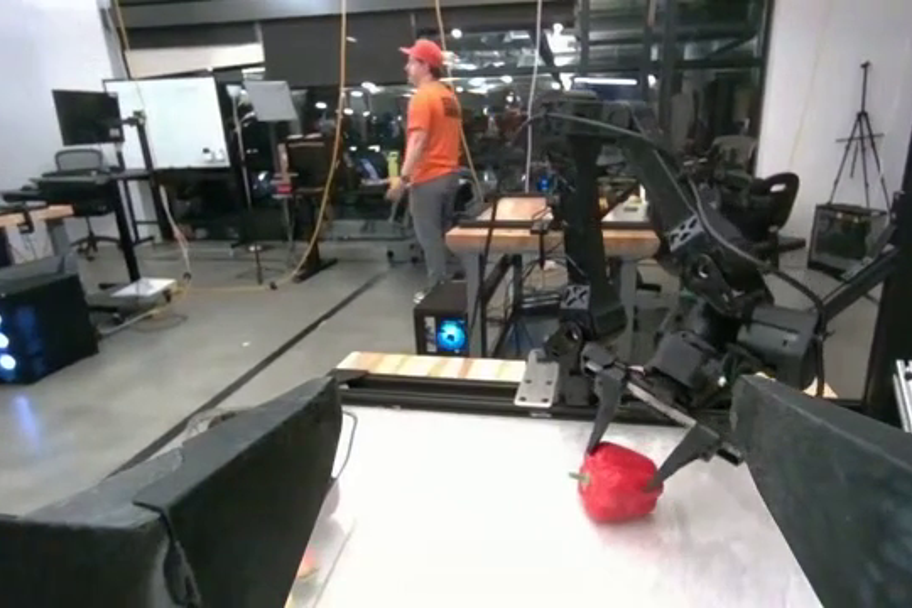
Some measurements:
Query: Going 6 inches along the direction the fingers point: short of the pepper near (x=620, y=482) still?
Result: yep
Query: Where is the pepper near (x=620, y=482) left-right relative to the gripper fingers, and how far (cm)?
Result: right 11.5 centimetres
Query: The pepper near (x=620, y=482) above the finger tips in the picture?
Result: nope
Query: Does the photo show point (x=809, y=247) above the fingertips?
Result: yep
